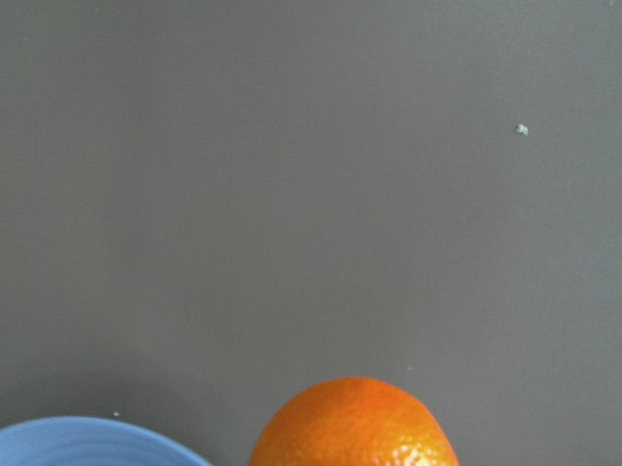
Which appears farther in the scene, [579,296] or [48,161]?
[48,161]

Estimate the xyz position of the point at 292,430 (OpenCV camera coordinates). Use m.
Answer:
(-0.006, 0.059, 0.139)

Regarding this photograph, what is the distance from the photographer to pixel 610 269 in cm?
22.9

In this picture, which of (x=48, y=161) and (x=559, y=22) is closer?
(x=559, y=22)

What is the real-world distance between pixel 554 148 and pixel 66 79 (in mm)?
270

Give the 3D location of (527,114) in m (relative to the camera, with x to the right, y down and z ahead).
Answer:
(0.111, -0.061, 0.236)

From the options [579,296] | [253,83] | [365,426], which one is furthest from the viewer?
[253,83]

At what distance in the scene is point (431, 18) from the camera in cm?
24.4

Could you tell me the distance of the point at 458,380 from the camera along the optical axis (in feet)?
0.770

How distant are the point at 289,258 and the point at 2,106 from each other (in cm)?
19.1

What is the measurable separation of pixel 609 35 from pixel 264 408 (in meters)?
0.263

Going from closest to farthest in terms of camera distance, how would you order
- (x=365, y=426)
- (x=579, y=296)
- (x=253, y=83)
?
(x=365, y=426), (x=579, y=296), (x=253, y=83)

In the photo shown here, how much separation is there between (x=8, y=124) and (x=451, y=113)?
0.251 m

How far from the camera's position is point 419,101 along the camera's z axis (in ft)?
0.797

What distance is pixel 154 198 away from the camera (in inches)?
10.09

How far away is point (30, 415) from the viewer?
258 millimetres

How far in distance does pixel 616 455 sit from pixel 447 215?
0.143 m

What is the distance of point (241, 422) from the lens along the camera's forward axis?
0.806ft

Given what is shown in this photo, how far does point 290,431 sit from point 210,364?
0.396ft

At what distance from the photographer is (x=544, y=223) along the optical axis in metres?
0.233

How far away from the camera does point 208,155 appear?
10.01 inches

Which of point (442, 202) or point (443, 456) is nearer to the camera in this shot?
point (443, 456)

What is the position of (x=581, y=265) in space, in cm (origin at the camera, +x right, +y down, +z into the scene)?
(13.6, 1.7, 23.0)
